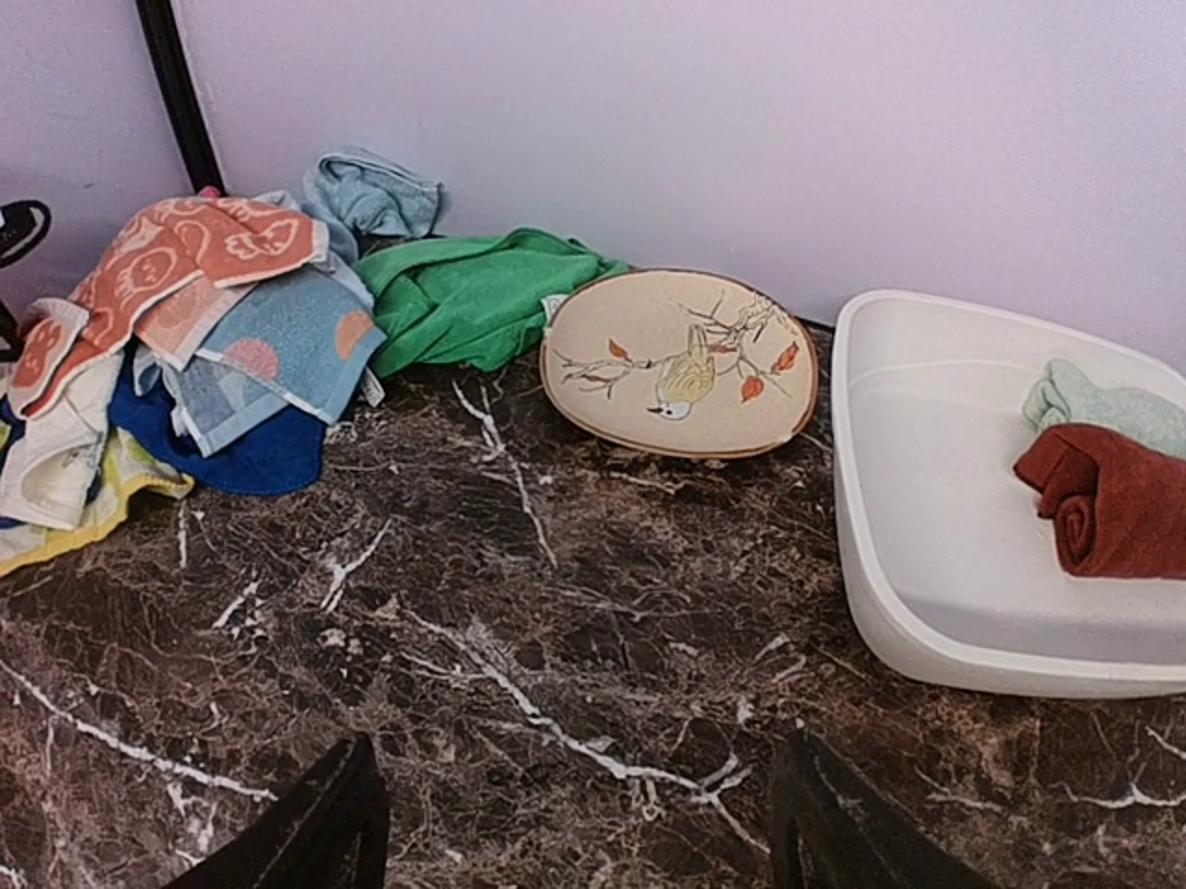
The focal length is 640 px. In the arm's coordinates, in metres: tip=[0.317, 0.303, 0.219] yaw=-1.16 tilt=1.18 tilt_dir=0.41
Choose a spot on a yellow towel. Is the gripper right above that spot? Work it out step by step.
Yellow towel: at (130, 471)
Spot straight below the gripper: (578, 863)
Offset right in the image ≈ -0.308 m
Offset up in the image ≈ 0.205 m
Image right, in the arm's axes = (cos(yaw), sin(yaw)) = (cos(-1.16), sin(-1.16)) = (0.399, -0.917)
Image up, in the arm's axes = (-sin(yaw), cos(yaw)) = (0.917, 0.399)
Move = offset right × image right + offset up × image up = -0.308 × (0.399, -0.917) + 0.205 × (0.917, 0.399) = (0.065, 0.364) m
Target = tip + move = (0.317, 0.303) + (0.065, 0.364) = (0.382, 0.667) m
Distance to move = √(0.065² + 0.364²) = 0.370 m
Lined up (within 0.02 m)? 0.370 ≥ 0.02, so no
